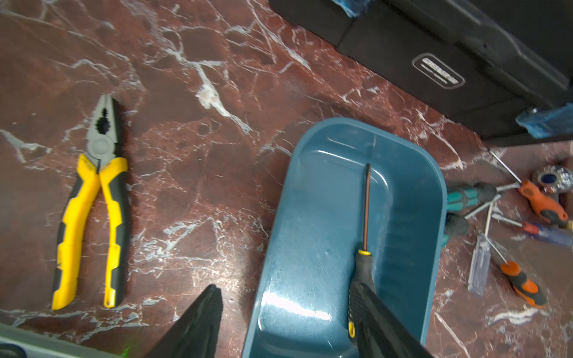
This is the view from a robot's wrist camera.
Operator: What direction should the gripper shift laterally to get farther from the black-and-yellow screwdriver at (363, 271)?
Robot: left
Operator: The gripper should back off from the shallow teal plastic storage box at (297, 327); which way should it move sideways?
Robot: left
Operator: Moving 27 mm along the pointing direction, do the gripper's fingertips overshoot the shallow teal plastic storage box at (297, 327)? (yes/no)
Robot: No
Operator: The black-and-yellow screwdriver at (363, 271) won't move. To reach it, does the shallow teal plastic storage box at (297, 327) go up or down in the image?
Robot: up
